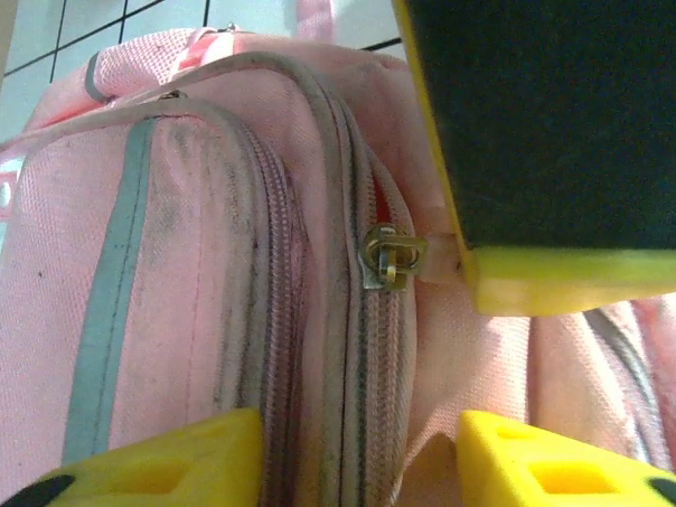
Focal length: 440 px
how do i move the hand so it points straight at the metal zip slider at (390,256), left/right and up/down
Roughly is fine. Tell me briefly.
0.01 metres right and 0.04 metres up to line up with the metal zip slider at (390,256).
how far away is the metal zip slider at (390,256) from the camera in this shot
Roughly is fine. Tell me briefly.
That's 0.08 metres.
